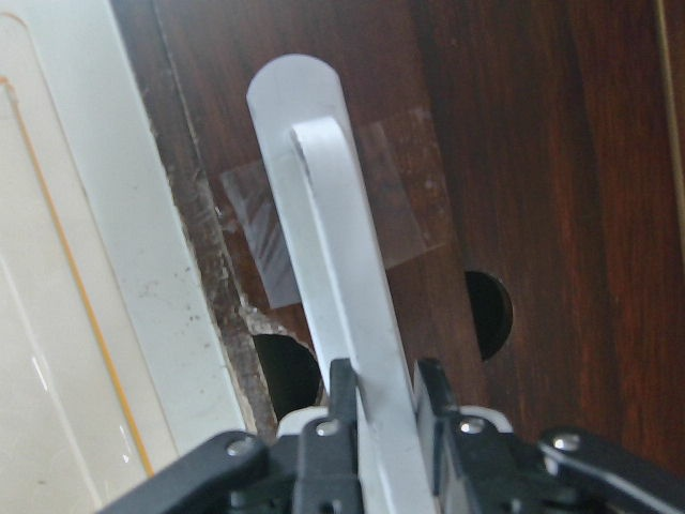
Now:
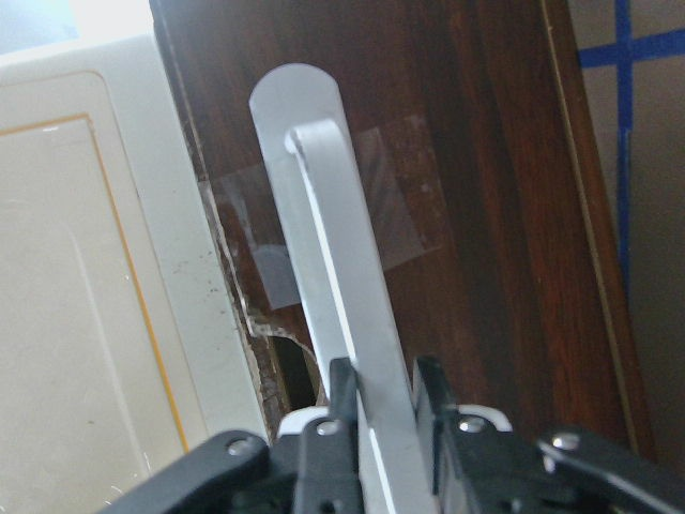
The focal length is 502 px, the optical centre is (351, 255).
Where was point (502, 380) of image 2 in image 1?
[561, 420]
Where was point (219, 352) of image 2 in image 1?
[204, 396]
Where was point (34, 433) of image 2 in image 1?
out of view
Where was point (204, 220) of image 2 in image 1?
[178, 225]
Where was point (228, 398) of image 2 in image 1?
hidden
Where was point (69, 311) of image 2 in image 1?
[0, 348]
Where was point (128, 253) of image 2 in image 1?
[77, 271]
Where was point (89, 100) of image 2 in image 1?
[6, 56]
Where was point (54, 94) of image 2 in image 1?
out of view
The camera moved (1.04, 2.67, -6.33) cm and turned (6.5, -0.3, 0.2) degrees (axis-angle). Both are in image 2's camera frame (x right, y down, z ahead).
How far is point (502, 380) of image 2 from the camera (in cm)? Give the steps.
Match in image 1: (561, 420)
Lens distortion: small
Without the rotation = (561, 420) rotated by (-6.5, 0.3, -0.2) degrees = (574, 486)
Shift in y = 486 - 380 = 106 px
Pixels from centre = 486 - 255 = 231 px
Depth = (focal length * move down - pixels from centre * move ahead) / shift = (502 * 2.67 - 231 * (-6.33)) / 106 = (1340.34 - (-1462.23)) / 106 = 2802.57 / 106 = 26.4 cm
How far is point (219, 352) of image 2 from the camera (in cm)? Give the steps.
Match in image 1: (204, 396)
Lens distortion: small
Without the rotation = (204, 396) rotated by (-6.5, 0.3, -0.2) degrees = (202, 460)
Shift in y = 460 - 352 = 108 px
Pixels from centre = 460 - 255 = 205 px
Depth = (focal length * move down - pixels from centre * move ahead) / shift = (502 * 2.67 - 205 * (-6.33)) / 108 = (1340.34 - (-1297.65)) / 108 = 2637.99 / 108 = 24.4 cm
